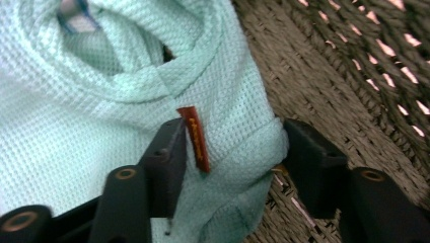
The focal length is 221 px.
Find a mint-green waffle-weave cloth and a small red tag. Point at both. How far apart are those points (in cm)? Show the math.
Mint-green waffle-weave cloth: pixel (102, 111), depth ≈ 8.8 cm
Small red tag: pixel (198, 139), depth ≈ 9.0 cm
Difference in the image plane ≈ 4.0 cm
Depth difference = 9.0 - 8.8 = 0.2 cm
Total distance = √(difference in the image plane² + depth difference²) = √(4.0² + 0.2²) = 4.0 cm
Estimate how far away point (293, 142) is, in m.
0.09
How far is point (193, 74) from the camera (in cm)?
9.2
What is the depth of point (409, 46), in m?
0.07
